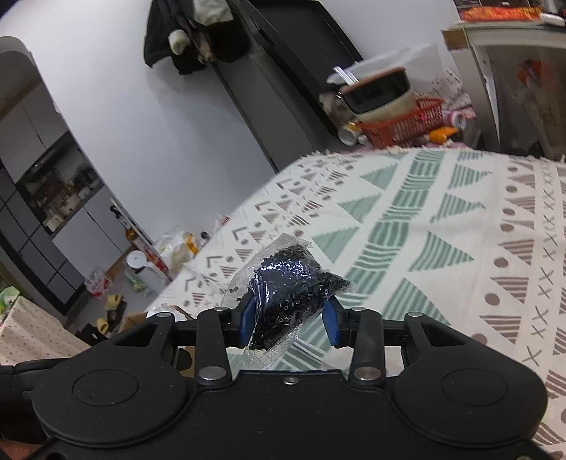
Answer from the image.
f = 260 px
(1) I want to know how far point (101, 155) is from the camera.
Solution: 107.0 centimetres.
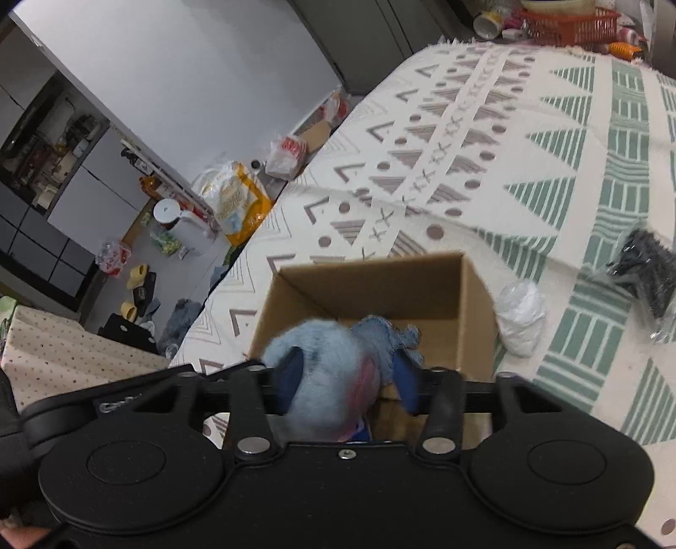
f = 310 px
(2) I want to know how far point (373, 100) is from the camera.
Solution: 45.5 centimetres.
